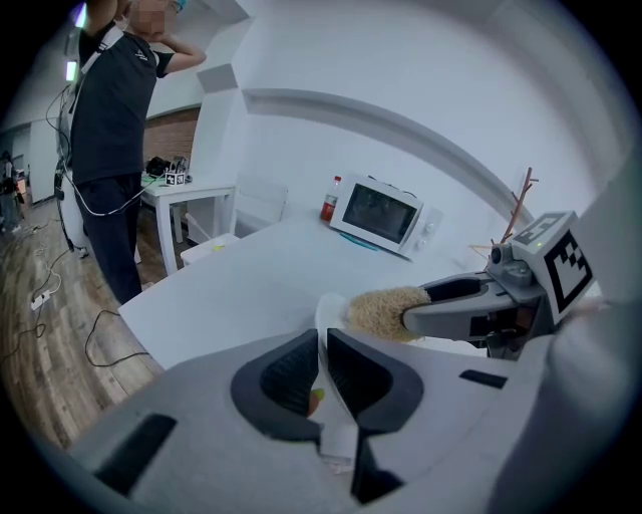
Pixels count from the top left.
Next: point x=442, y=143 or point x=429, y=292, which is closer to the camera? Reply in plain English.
I'd say point x=429, y=292.
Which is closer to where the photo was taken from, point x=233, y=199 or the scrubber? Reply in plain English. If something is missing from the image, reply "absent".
The closer one is the scrubber.
